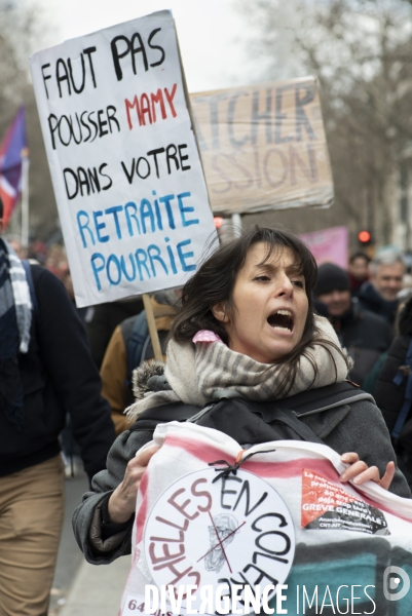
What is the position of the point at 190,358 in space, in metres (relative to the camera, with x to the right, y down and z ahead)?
(-0.04, 0.13, 2.29)

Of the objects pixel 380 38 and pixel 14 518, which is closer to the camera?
pixel 14 518

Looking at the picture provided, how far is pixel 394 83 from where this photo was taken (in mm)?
27406

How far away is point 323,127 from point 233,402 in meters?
4.20

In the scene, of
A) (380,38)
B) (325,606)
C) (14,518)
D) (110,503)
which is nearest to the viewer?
(325,606)

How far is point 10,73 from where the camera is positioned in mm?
40625

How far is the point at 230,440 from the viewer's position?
6.62ft

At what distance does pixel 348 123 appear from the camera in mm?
29953

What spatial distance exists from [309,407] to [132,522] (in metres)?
0.55

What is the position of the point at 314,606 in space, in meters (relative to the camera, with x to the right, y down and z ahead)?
(0.22, 0.61, 1.89)

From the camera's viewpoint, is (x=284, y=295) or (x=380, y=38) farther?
(x=380, y=38)

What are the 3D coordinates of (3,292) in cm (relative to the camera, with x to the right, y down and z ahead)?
(-74, -6, 336)

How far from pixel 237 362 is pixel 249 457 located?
266mm

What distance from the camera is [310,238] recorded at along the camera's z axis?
13.5 m

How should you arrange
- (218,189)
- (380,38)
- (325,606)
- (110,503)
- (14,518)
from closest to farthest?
(325,606), (110,503), (14,518), (218,189), (380,38)

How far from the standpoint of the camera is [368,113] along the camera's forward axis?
91.7ft

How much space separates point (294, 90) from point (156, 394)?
424cm

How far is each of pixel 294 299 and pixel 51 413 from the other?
1.45 meters

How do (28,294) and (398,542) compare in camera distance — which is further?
(28,294)

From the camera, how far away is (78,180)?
3.89 meters

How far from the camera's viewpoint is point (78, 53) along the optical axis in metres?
3.91

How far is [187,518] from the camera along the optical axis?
1951 millimetres

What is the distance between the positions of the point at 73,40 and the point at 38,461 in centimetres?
178
